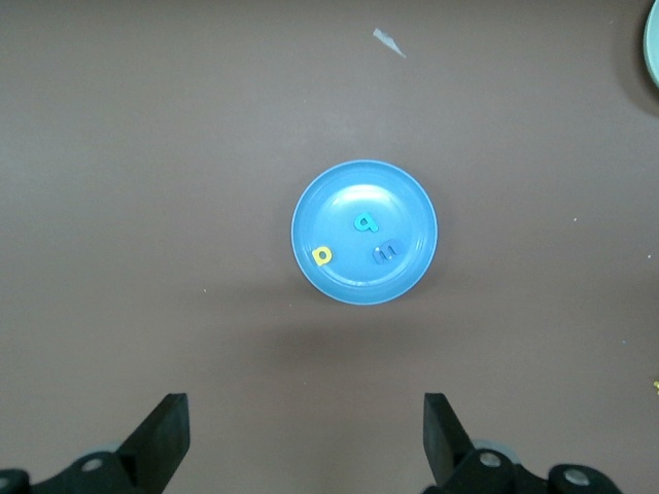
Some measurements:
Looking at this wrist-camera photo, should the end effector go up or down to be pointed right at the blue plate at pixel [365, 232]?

up

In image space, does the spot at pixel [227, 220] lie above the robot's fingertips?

Yes.

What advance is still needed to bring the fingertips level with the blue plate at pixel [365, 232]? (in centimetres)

40.2

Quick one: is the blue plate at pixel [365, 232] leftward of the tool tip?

No.

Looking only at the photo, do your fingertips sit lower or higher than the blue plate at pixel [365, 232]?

Lower.

